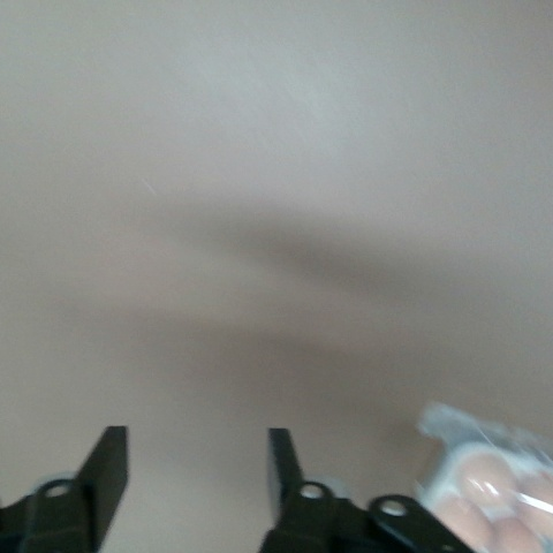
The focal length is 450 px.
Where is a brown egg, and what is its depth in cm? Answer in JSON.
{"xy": [486, 477], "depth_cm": 36.5}
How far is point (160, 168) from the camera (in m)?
0.374
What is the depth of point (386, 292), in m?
0.374
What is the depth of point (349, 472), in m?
0.427
